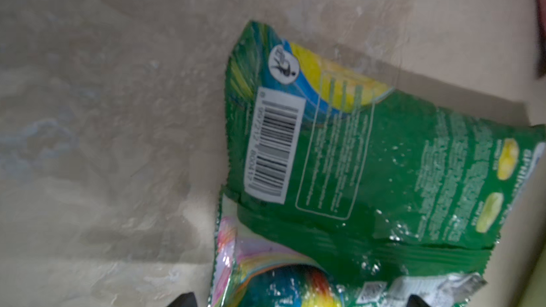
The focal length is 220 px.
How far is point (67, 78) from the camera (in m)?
0.080
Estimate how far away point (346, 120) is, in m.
0.078
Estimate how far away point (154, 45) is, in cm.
8.2
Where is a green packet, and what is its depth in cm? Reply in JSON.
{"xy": [374, 185], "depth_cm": 8.3}
